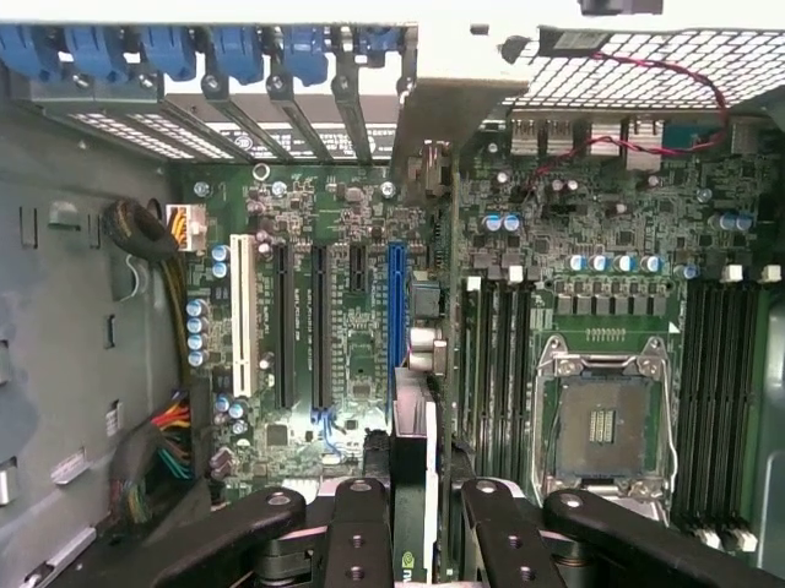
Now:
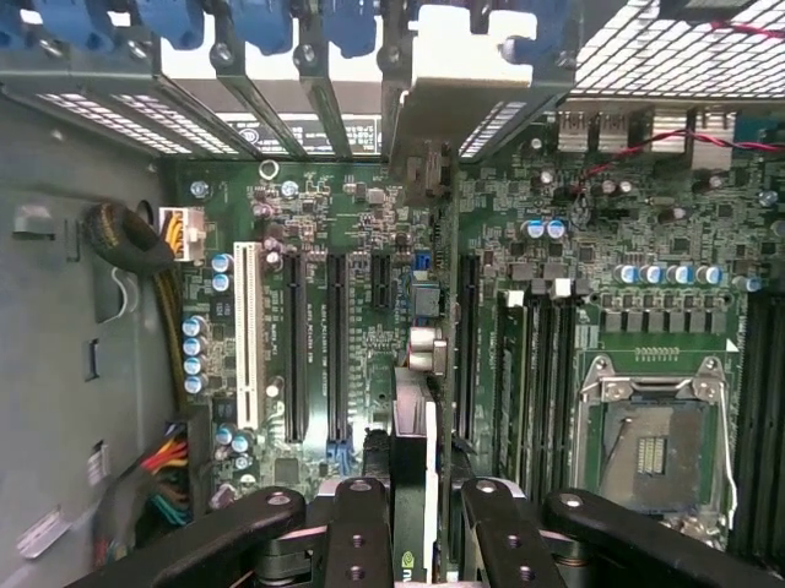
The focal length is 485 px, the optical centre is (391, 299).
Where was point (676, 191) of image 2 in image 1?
[621, 189]
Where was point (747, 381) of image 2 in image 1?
[687, 359]
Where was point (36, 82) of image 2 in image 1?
[67, 106]
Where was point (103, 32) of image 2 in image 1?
[120, 69]
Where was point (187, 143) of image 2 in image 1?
[189, 150]
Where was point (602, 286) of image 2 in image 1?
[556, 273]
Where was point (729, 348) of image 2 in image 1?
[671, 330]
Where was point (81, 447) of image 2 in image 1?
[100, 404]
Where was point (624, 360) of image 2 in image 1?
[576, 340]
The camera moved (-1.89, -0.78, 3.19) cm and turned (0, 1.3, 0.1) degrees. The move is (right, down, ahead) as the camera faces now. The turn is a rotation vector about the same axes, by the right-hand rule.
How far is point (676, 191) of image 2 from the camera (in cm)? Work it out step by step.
In image 1: (621, 189)
Lens distortion: small
Corrected for the turn = (621, 189) rotated by (0, -1.3, -0.1) degrees = (607, 190)
Shift in x = 607 − 676 = -69 px
Pixels from centre = 607 − 391 = 216 px
Depth = (focal length × move right − pixels from centre × move ahead) ÷ shift = (485 × (-1.89) − 216 × 3.19) ÷ (-69) = (-916.65 − 689.04) ÷ (-69) = -1605.69 ÷ (-69) = 23.3 cm
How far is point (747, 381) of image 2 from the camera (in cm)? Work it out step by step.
In image 1: (687, 359)
Lens distortion: small
Corrected for the turn = (687, 359) rotated by (0, -1.3, -0.1) degrees = (672, 358)
Shift in x = 672 − 747 = -75 px
Pixels from centre = 672 − 391 = 281 px
Depth = (focal length × move right − pixels from centre × move ahead) ÷ shift = (485 × (-1.89) − 281 × 3.19) ÷ (-75) = (-916.65 − 896.39) ÷ (-75) = -1813.04 ÷ (-75) = 24.2 cm
